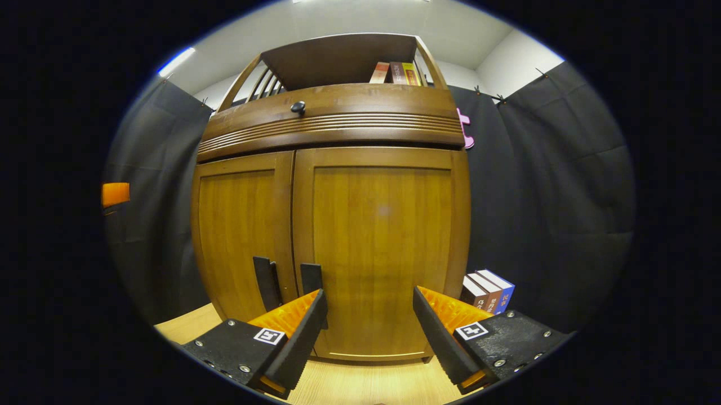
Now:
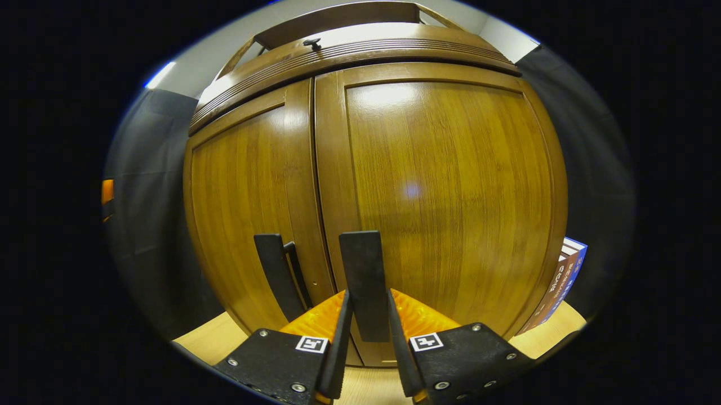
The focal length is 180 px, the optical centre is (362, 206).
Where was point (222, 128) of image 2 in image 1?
[229, 171]
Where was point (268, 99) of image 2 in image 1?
[264, 161]
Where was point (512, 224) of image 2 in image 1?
[412, 270]
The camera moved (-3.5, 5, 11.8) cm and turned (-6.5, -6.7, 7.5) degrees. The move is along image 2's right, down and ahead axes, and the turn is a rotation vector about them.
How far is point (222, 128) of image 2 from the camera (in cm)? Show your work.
In image 1: (229, 171)
Lens distortion: too large to triangulate
Depth ≈ 17.6 cm
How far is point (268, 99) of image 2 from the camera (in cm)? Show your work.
In image 1: (264, 161)
Lens distortion: too large to triangulate
Depth ≈ 16.1 cm
